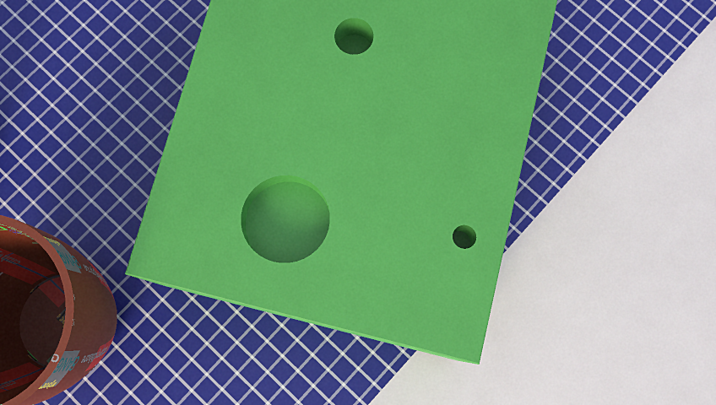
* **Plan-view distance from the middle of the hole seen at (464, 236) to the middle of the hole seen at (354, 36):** 90 millimetres
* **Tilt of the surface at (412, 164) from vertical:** 90°
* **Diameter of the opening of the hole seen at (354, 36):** 15 millimetres
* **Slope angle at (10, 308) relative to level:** 72°
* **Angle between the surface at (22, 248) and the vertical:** 9°
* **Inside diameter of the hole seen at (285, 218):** 33 millimetres
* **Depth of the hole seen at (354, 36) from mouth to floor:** 16 millimetres
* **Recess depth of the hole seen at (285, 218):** 11 millimetres
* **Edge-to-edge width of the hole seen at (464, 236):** 9 millimetres
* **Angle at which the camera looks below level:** 79°
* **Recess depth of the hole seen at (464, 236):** 15 millimetres
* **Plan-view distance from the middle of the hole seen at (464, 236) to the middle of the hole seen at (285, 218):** 67 millimetres
